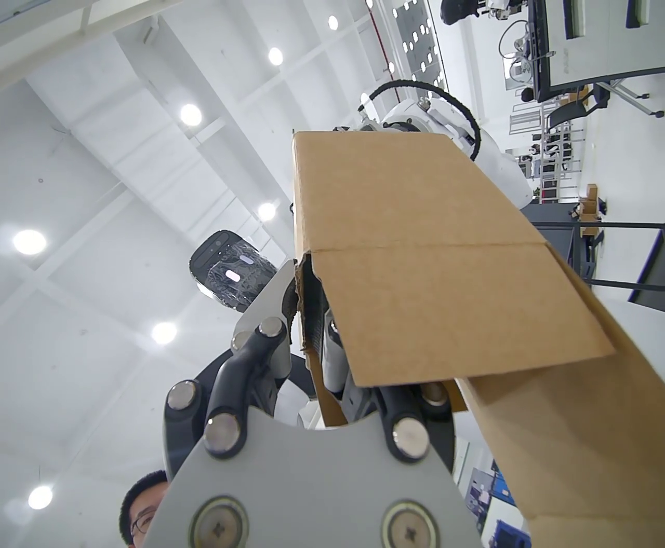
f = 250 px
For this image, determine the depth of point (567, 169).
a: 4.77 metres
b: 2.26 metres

a: 4.77 metres

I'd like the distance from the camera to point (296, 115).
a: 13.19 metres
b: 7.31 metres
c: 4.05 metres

c: 4.05 metres

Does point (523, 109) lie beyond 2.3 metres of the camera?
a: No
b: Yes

b: Yes

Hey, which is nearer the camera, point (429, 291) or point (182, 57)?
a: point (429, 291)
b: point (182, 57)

a: point (429, 291)

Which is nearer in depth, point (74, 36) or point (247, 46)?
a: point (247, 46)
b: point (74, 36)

b: point (74, 36)

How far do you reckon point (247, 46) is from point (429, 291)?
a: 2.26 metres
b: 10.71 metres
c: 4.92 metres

c: 4.92 metres

